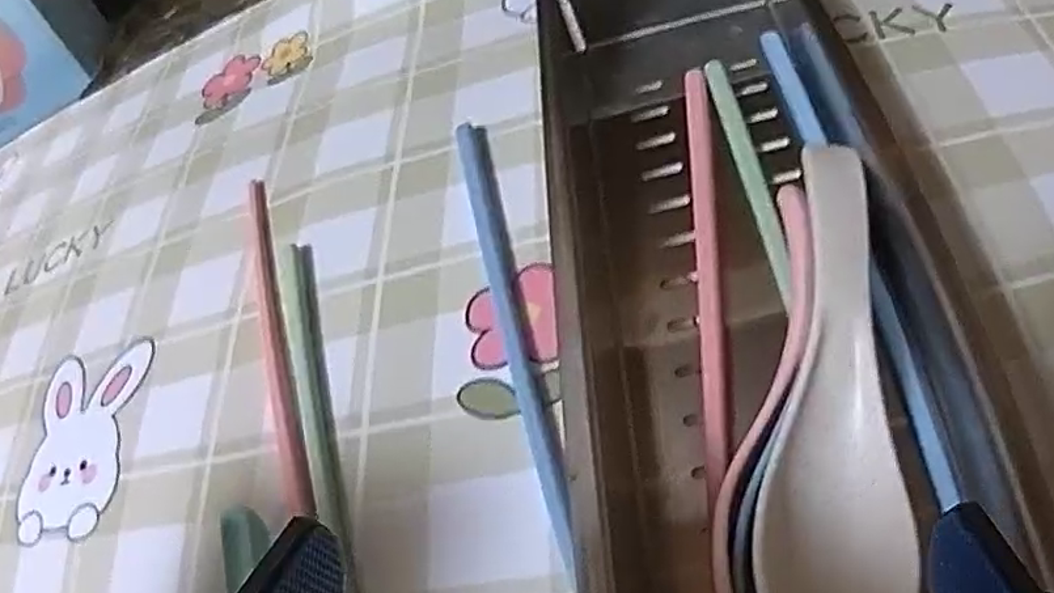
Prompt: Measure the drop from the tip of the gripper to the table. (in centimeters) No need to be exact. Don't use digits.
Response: seven centimetres

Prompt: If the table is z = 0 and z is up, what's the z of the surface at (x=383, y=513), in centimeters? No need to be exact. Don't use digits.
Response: zero centimetres

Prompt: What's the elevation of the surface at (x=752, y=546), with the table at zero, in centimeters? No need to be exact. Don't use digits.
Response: three centimetres

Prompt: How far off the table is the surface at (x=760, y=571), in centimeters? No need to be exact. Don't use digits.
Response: three centimetres

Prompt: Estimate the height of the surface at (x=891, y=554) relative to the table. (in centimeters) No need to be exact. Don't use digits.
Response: two centimetres

